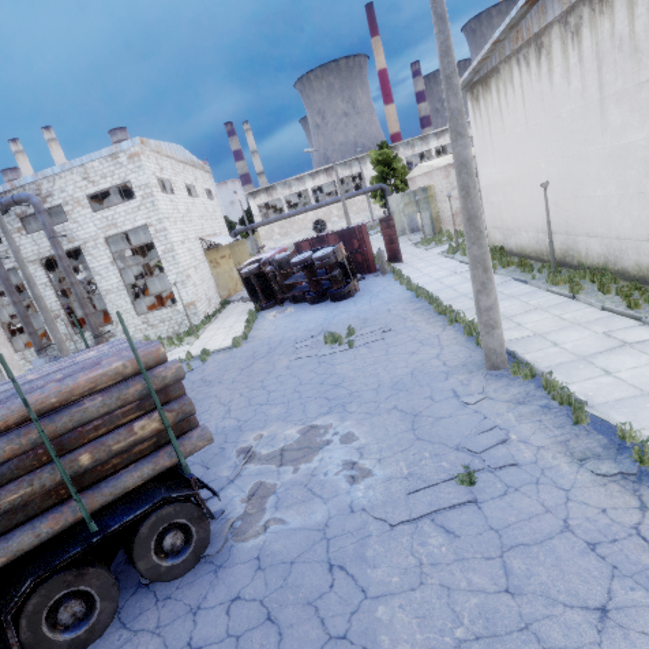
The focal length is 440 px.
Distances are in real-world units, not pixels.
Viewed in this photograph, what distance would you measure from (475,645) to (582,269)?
1512cm

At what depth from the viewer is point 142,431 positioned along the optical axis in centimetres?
586

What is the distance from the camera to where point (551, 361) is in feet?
34.0

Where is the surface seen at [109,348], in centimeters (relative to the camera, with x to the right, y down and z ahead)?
(-383, 44, 748)

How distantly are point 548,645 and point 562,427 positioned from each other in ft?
13.9

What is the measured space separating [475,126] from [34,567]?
79.8ft

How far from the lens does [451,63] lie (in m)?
9.15

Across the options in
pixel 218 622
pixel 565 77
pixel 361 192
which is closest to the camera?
pixel 218 622

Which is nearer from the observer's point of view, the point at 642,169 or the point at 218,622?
the point at 218,622

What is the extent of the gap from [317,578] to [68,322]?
27.7 metres

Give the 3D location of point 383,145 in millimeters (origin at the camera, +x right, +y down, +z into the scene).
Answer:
(5985, -18547, 48225)

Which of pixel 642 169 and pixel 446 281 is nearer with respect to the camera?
pixel 642 169

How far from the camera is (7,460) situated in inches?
193

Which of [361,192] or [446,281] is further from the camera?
[361,192]

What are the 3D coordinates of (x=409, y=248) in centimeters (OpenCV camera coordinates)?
(637, -562, 3461)

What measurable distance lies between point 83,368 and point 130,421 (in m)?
1.01

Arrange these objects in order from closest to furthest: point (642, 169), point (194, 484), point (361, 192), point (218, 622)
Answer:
1. point (218, 622)
2. point (194, 484)
3. point (642, 169)
4. point (361, 192)

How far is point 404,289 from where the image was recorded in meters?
21.7

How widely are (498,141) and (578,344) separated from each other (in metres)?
13.1

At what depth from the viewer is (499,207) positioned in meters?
22.2

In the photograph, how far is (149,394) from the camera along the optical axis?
6.02m

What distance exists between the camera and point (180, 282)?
27184mm

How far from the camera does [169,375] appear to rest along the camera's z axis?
20.1 ft
